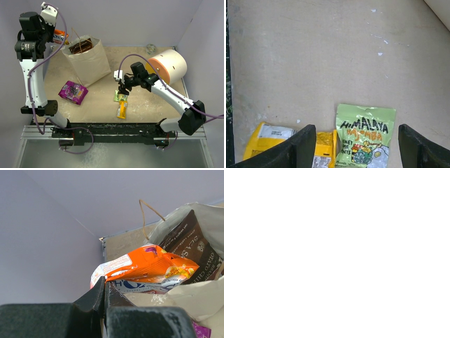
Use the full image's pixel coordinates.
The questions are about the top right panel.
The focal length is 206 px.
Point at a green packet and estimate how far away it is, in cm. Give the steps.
Pixel: (362, 138)
Edges: (359, 167), (367, 106)
Size in pixels = sqrt((367 - 359)^2 + (167 - 106)^2) = 62 px
True size: about 9.2 cm
Depth = focal length * true size / size in pixels = 206 * 9.2 / 62 = 30.6 cm
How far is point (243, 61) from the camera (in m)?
0.310
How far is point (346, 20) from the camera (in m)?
0.325
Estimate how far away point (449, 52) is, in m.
0.336
